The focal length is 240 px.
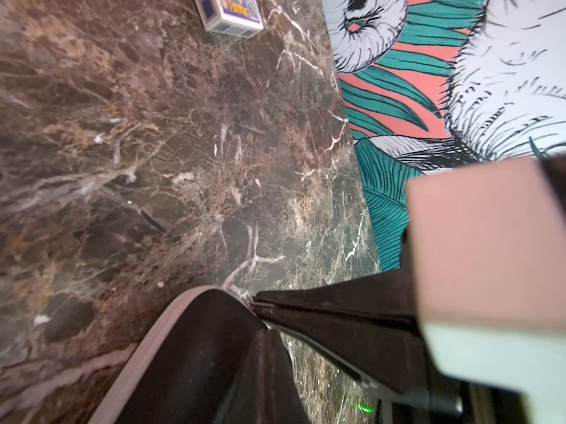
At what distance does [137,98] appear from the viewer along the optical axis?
0.397 feet

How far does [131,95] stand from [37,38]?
0.126ft

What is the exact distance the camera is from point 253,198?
0.196m

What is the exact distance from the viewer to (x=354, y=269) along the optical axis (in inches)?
15.52

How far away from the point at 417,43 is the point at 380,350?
0.564 meters

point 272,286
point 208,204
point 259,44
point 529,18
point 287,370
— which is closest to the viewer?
point 287,370

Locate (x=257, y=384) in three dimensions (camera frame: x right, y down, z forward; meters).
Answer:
(-0.008, 0.045, 0.068)

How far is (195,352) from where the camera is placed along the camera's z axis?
10.2 centimetres

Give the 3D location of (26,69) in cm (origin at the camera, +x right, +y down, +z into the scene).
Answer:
(-10.1, -5.3, 8.3)

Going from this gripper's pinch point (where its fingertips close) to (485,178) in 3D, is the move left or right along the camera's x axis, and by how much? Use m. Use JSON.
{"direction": "right", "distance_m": 0.044}

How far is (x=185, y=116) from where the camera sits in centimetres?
14.7

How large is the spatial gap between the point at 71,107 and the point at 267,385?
0.128 m

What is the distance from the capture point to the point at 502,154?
0.483 metres

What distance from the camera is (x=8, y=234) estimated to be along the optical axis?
0.245 ft

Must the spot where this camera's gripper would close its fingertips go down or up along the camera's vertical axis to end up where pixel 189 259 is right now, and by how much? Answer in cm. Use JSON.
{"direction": "up", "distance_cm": 2.2}

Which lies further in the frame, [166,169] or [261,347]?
[166,169]

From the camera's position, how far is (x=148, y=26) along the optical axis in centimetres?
13.1

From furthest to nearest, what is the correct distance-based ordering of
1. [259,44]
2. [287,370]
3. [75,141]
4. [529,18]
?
[529,18] → [259,44] → [75,141] → [287,370]

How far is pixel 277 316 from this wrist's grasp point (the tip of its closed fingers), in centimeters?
3.1

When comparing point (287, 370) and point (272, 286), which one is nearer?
point (287, 370)

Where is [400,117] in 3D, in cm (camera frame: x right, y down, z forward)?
(24.6, -19.1, 52.9)

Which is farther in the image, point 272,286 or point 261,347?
point 272,286

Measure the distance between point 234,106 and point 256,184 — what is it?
2.48 inches

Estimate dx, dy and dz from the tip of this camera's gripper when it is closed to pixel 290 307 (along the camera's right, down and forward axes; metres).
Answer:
(0.012, -0.001, 0.031)

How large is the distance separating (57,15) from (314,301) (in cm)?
17.1

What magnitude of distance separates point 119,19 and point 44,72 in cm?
5.3

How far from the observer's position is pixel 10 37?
8.0cm
